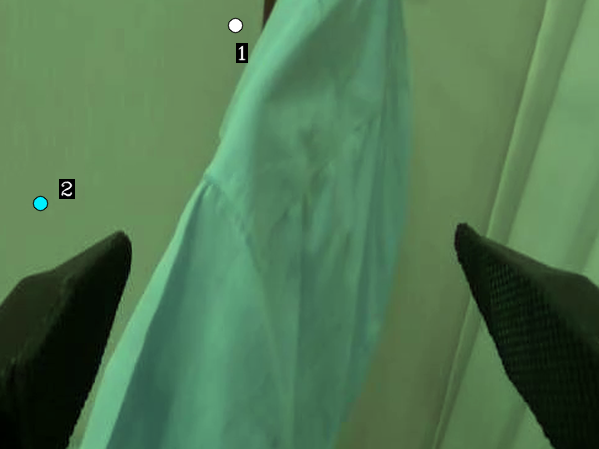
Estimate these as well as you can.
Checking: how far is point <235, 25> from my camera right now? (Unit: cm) 48.4
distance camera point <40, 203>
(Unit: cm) 44.8
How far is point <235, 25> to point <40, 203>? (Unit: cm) 28.4
